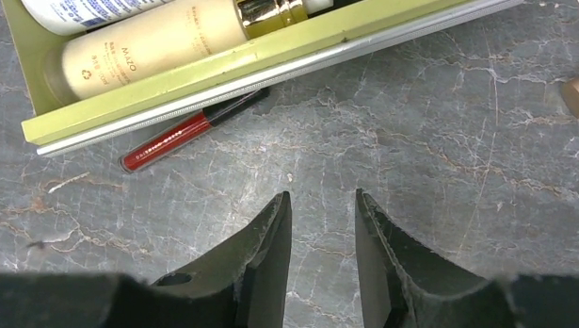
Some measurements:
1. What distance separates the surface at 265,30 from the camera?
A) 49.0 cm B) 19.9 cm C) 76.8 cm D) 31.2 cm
B
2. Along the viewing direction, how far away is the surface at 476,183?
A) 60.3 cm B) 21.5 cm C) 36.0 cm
B
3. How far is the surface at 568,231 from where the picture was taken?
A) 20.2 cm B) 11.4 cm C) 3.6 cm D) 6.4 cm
A
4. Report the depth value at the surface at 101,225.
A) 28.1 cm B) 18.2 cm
A
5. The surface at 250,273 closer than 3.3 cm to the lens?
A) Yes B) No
B
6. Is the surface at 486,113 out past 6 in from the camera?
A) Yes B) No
A
